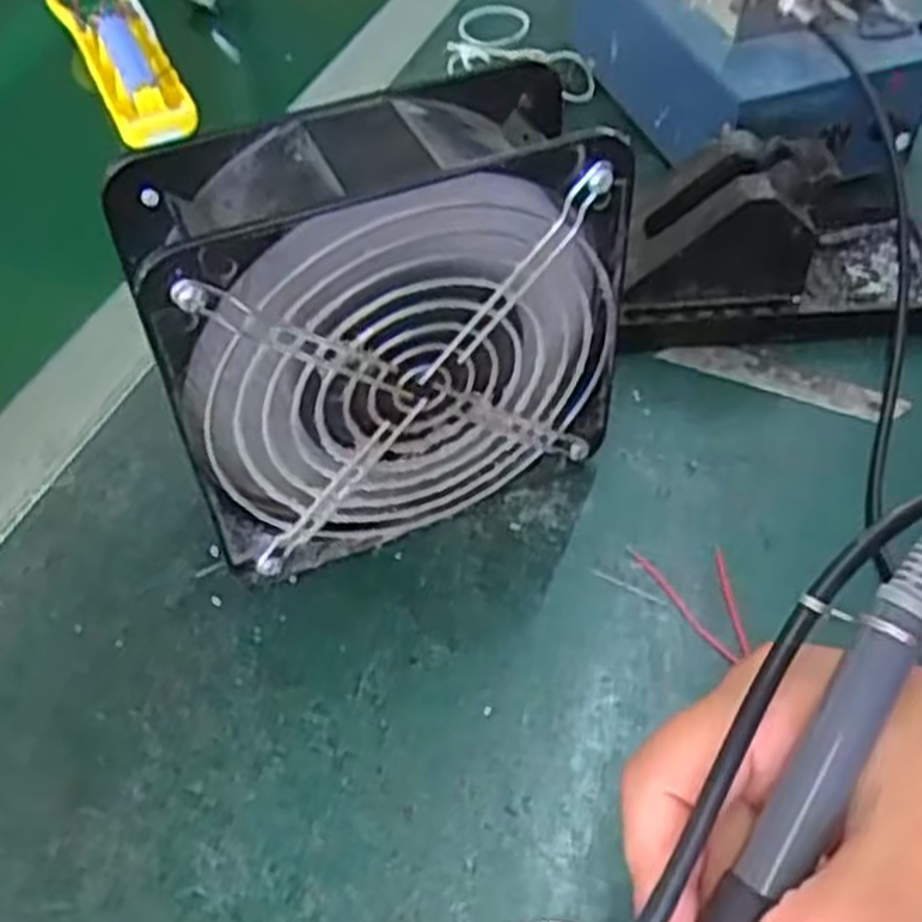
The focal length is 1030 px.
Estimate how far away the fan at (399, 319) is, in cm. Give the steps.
Edges: (141, 327), (634, 157)
Physical size ≈ 17.4 cm
Apparent size = √((634 − 141)² + (327 − 157)²) = 521 px
Distance from the camera = focal length × physical size ÷ apparent size = 1030 × 17.4 ÷ 521 = 34.4 cm
